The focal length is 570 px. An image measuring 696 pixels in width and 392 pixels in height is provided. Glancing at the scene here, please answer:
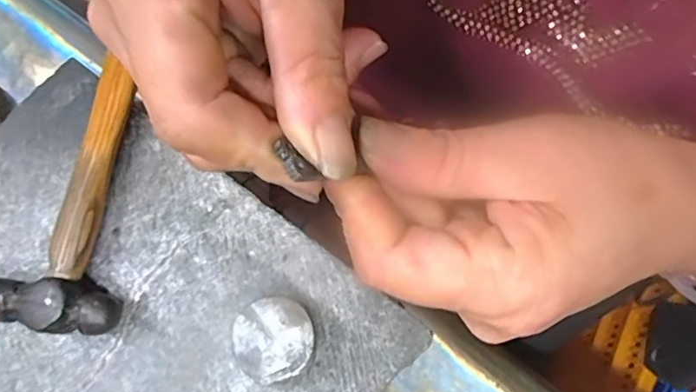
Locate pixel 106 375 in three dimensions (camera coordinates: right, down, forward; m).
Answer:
(-0.106, 0.079, 0.248)

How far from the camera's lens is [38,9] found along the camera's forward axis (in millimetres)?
363

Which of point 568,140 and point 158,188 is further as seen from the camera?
point 158,188

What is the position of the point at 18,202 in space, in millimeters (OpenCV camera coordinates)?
(-158, 3, 269)

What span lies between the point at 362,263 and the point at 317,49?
0.061 meters

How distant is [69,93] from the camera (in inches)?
11.16

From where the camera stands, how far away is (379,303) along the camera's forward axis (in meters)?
0.259

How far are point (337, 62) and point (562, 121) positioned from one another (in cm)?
7.0

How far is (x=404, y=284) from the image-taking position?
159 mm

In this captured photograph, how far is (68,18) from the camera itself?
36.7 cm

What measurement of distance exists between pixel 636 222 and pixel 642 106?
0.309ft

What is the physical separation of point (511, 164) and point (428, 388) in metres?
0.175

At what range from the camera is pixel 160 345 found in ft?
0.827

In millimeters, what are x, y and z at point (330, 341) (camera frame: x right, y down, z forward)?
(-8, 64, 253)

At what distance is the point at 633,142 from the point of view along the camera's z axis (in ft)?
0.553

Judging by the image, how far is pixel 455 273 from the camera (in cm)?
15.6

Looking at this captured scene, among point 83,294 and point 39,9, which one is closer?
point 83,294

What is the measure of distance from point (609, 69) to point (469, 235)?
124 mm

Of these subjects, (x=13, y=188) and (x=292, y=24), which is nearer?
(x=292, y=24)

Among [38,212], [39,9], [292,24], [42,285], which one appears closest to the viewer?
[292,24]

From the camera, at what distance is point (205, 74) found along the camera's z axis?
13.8 centimetres

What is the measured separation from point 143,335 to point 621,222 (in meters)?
0.199

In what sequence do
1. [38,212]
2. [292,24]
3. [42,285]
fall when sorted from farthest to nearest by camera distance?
1. [38,212]
2. [42,285]
3. [292,24]
